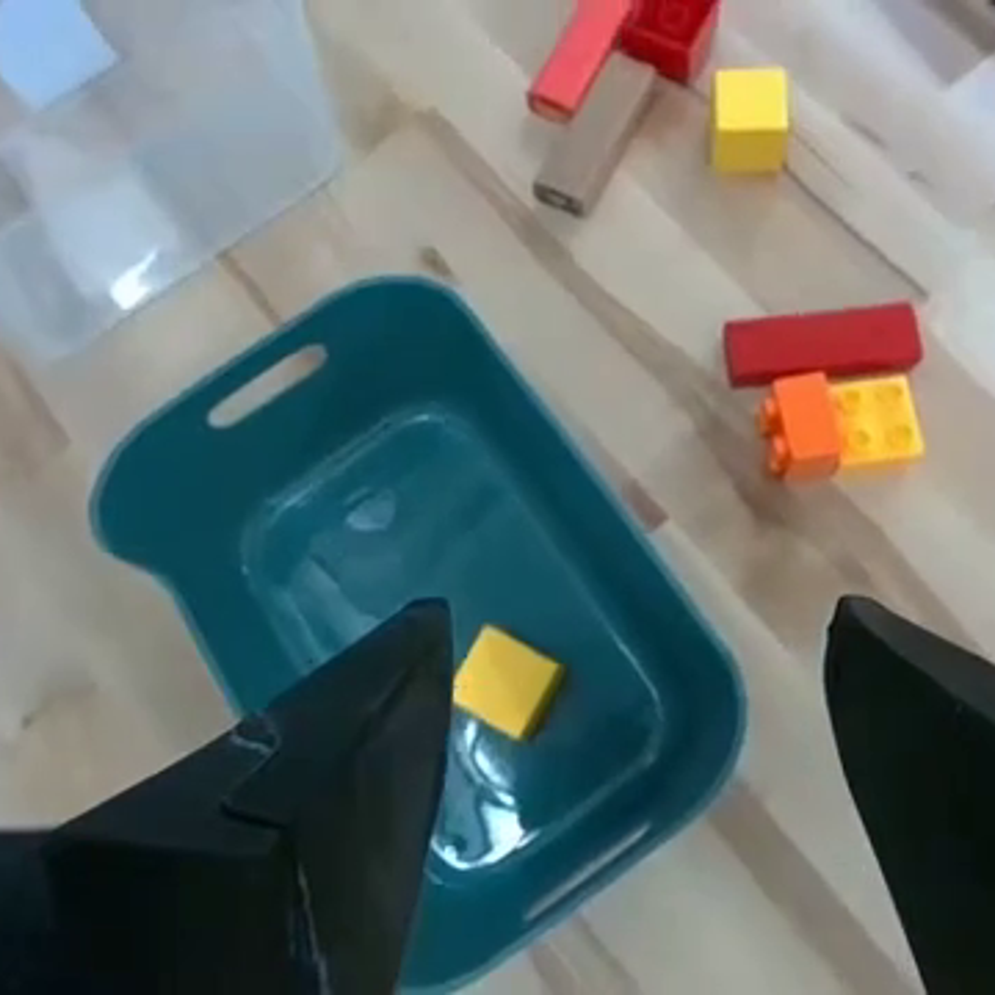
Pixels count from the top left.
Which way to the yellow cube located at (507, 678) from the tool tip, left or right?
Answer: left
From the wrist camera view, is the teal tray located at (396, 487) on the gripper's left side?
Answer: Yes.
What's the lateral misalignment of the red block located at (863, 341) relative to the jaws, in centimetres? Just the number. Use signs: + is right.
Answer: 10.5
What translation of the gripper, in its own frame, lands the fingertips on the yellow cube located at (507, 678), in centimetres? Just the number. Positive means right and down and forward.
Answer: [-3.3, 11.5, 17.4]
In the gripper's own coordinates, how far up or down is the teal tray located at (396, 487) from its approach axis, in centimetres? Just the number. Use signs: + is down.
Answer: 7.2
